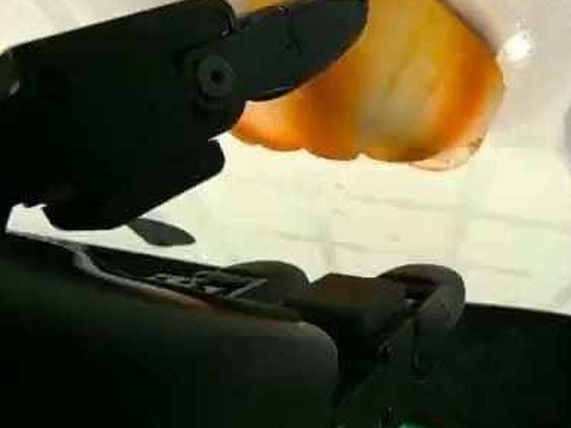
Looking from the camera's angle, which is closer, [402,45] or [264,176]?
[402,45]

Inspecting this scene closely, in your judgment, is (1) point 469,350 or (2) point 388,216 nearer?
(2) point 388,216

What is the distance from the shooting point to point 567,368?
71.8cm

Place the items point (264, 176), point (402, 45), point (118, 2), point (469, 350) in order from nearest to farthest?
point (402, 45)
point (118, 2)
point (264, 176)
point (469, 350)

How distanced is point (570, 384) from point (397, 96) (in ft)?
2.221

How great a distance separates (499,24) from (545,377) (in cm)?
68.3

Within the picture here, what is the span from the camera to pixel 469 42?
0.571 ft

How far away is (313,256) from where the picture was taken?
1.495 feet

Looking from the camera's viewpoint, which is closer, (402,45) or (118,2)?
(402,45)

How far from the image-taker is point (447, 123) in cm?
17.4

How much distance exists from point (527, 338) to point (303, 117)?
0.703 meters

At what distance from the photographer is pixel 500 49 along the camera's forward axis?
0.188 meters

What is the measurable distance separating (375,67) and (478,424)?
2.320 ft

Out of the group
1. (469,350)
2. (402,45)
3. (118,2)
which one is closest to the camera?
(402,45)

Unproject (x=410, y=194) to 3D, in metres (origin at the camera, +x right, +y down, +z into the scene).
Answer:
(0.069, -0.011, 0.311)

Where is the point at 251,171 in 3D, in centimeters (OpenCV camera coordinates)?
(-1.9, -2.4, 33.7)

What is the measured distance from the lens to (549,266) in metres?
0.361

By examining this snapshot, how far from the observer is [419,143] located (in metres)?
0.176

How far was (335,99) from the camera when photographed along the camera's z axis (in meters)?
0.165

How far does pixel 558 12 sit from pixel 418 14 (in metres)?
0.045

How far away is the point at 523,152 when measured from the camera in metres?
0.244

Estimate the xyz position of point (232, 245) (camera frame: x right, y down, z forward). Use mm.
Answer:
(-42, 26, 484)

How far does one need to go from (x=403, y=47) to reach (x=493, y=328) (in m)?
0.701
